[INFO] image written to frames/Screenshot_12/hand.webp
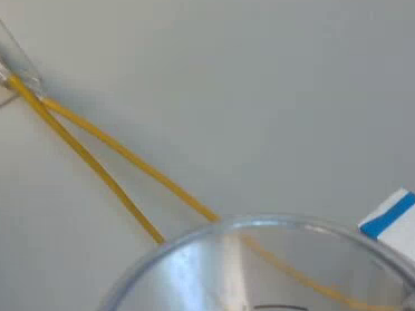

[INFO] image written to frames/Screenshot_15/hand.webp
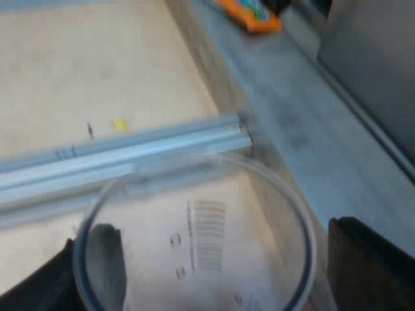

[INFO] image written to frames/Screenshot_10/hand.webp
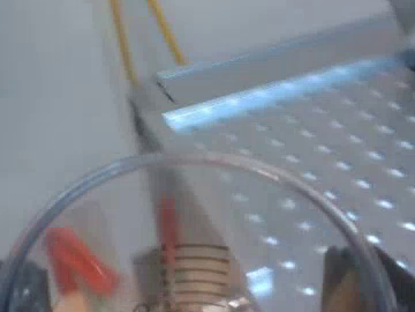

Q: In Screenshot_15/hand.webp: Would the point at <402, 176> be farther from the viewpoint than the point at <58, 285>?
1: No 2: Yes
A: 2
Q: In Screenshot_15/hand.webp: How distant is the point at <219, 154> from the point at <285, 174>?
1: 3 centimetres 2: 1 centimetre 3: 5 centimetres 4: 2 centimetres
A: 3
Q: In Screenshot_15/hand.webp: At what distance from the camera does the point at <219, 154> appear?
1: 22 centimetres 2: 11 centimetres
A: 1
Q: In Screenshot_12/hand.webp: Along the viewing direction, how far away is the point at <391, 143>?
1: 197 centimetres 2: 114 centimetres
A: 2
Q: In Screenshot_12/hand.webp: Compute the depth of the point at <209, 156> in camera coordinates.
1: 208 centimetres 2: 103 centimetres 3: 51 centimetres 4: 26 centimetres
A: 2
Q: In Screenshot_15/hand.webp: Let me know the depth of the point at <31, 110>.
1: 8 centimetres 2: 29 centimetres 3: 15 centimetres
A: 2
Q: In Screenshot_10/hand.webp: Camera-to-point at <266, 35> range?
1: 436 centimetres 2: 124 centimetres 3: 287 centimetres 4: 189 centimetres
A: 2
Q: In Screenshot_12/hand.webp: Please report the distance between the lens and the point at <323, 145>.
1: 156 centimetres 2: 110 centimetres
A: 2
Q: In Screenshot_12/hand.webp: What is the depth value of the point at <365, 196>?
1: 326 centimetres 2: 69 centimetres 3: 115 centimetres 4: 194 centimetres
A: 3
